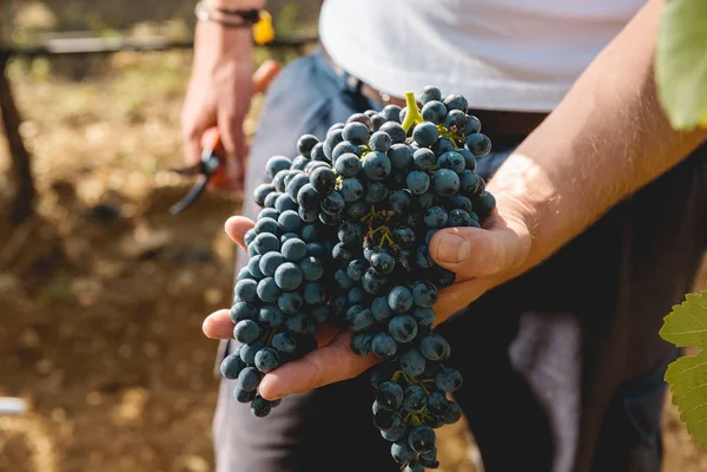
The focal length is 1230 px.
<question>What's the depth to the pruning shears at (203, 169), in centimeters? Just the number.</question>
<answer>115.5</answer>
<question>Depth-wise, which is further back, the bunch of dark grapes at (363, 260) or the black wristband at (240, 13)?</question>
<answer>black wristband</answer>
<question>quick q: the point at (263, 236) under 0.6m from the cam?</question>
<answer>no</answer>
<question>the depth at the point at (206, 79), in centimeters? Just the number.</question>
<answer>114.4</answer>
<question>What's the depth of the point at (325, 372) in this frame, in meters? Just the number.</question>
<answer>0.740</answer>
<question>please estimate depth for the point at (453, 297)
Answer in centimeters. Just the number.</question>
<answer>78.2</answer>
